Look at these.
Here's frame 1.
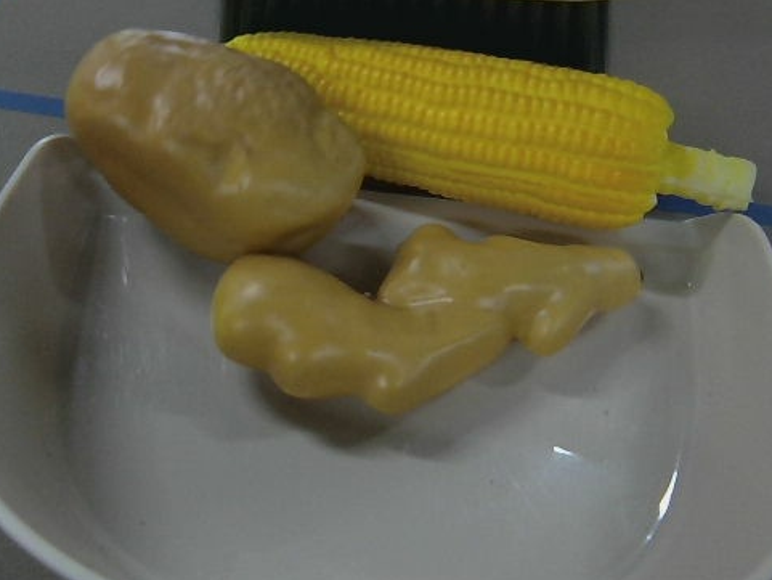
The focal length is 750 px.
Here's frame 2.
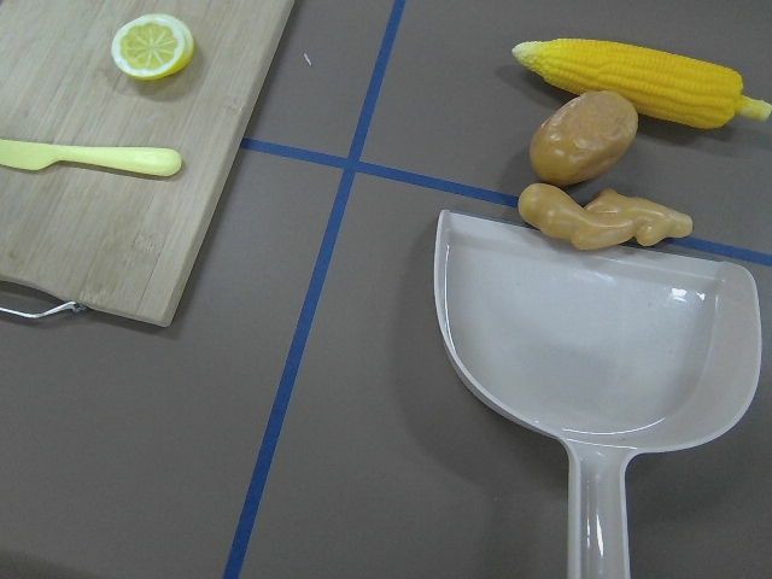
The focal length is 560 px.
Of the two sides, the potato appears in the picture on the right.
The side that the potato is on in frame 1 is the left.
